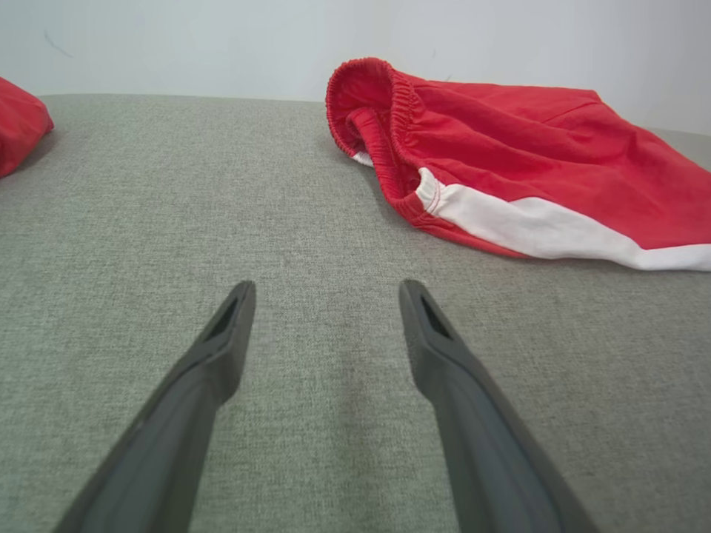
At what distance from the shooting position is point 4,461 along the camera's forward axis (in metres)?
0.104

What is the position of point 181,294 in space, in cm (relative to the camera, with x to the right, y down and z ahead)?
(-8.0, 1.3, 15.7)

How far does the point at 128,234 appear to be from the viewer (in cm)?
17.8

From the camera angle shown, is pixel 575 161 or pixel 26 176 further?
pixel 575 161

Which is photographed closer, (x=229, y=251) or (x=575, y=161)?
(x=229, y=251)

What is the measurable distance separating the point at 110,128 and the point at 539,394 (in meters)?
0.334

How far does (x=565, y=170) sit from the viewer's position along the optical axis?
254 millimetres

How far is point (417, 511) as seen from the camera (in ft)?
0.390

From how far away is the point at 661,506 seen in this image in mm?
133

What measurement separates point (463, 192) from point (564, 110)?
15.3 centimetres

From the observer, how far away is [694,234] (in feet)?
0.782

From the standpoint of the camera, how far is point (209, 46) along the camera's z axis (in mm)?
484

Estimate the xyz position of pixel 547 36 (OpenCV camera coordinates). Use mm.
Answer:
(286, -344, 564)

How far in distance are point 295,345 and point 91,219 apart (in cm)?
13.6

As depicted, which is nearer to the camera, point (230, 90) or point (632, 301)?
point (632, 301)

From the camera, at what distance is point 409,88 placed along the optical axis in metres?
0.226

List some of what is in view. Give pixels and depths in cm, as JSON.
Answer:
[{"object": "garment", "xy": [538, 169], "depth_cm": 24.9}]

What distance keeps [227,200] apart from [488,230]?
14.9 cm
